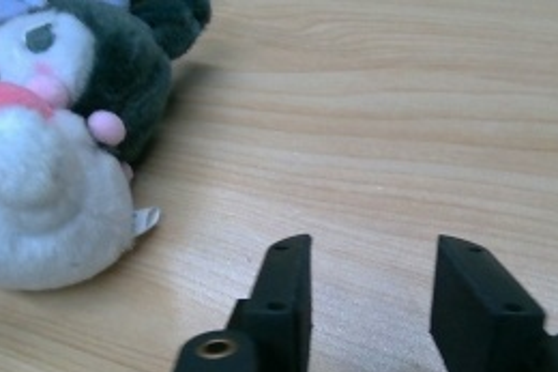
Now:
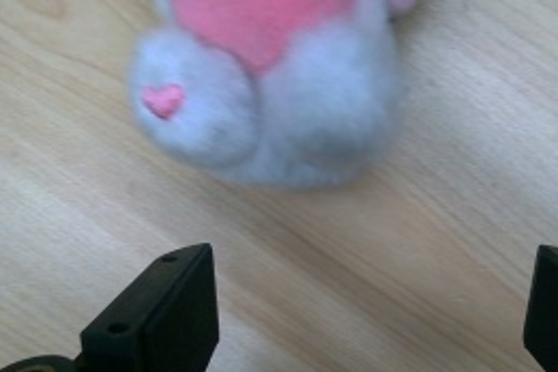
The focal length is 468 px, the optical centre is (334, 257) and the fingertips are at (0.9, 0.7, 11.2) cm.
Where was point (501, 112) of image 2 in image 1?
[246, 212]
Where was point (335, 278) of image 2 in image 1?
out of view
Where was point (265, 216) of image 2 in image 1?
[40, 337]
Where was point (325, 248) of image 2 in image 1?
[99, 351]
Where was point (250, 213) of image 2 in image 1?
[25, 339]
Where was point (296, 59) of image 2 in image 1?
out of view
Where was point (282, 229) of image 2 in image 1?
[56, 344]
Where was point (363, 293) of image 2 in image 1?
out of view
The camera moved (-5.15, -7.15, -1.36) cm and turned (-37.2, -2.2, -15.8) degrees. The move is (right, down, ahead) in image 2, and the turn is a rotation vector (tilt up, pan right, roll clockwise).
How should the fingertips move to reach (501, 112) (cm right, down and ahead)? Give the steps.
In image 1: (246, 212)
Lens distortion: small
Without the rotation = (246, 212) rotated by (37.2, 2.2, 15.8) degrees = (310, -201)
Disparity in y = -201 - 112 = -313 px
Pixels from centre = -201 - 257 = -458 px
Depth = (focal length * move down - pixels from centre * move ahead) / disparity = (468 * (-7.15) - (-458) * (-1.36)) / (-313) = (-3346.2 - 622.88) / (-313) = -3969.08 / (-313) = 12.7 cm
Right of the camera = (x - centre x) * depth / focal length = (501 - 334) * 12.7 / 468 = 4.5 cm
Down from the camera = (y - centre y) * depth / focal length = (112 - 257) * 12.7 / 468 = -3.9 cm
Offset = (right, down, depth) - fingertips = (4.5, -3.9, 12.7) - (0.9, 0.7, 11.2) = (3.6, -4.6, 1.5) cm
Would the fingertips close on that exact spot? no
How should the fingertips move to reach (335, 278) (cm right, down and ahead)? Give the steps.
In image 1: out of view, so can't triangulate
Estimated depth: about 12.9 cm
Right of the camera = (x - centre x) * depth / focal length = (335 - 334) * 12.9 / 468 = 0.0 cm
Down from the camera = (y - centre y) * depth / focal length = (278 - 257) * 12.9 / 468 = 0.6 cm
Offset = (right, down, depth) - fingertips = (0.0, 0.6, 12.9) - (0.9, 0.7, 11.2) = (-0.9, -0.1, 1.7) cm
Would the fingertips close on that exact spot? no
